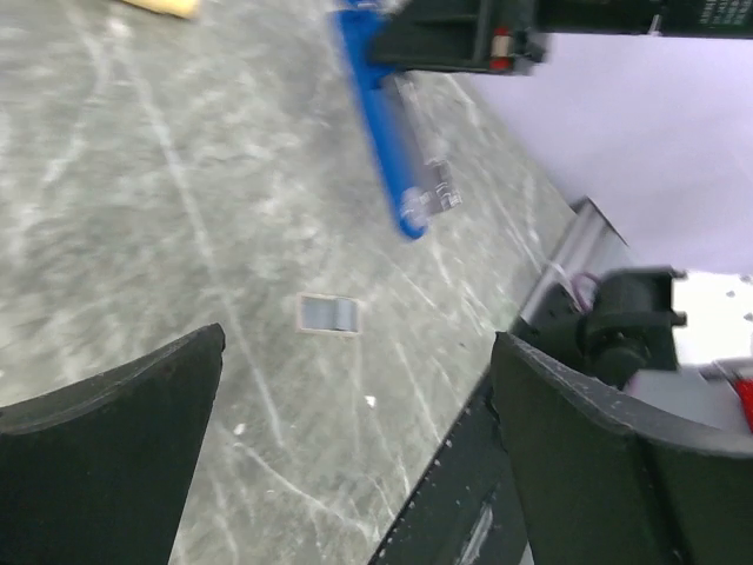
- Range to the staples?
[A] 23 inches
[B] 15 inches
- [B] 15 inches
- How much length does the staples have?
[A] 2 inches
[B] 22 inches
[C] 5 inches
[D] 10 inches
- [A] 2 inches
- 3 inches wide hole, the staples pass or not
[A] No
[B] Yes
- [B] Yes
